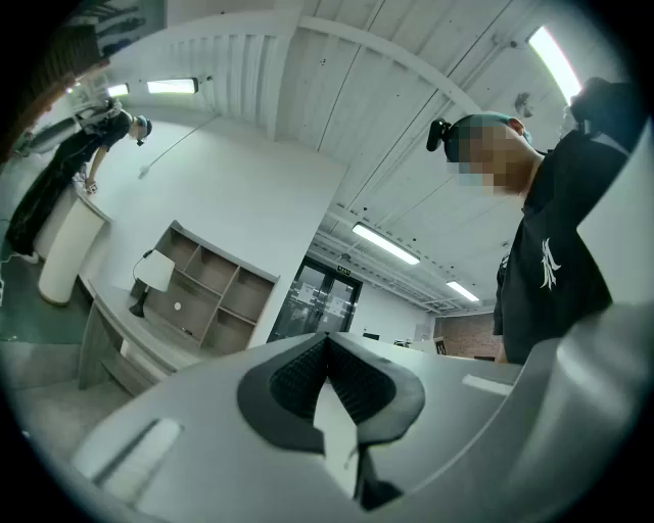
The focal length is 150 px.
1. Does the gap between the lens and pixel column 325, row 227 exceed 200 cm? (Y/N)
Y.
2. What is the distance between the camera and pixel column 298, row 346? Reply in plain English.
The camera is separated from pixel column 298, row 346 by 8 cm.
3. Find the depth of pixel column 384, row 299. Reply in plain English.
The photo places pixel column 384, row 299 at a depth of 417 cm.
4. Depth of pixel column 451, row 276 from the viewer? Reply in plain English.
Looking through the camera, pixel column 451, row 276 is about 273 cm away.
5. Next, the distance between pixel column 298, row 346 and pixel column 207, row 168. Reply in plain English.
From pixel column 298, row 346 to pixel column 207, row 168 it is 178 cm.
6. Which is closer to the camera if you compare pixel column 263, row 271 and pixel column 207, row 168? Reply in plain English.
The nearer to the camera, of pixel column 263, row 271 and pixel column 207, row 168, is pixel column 263, row 271.
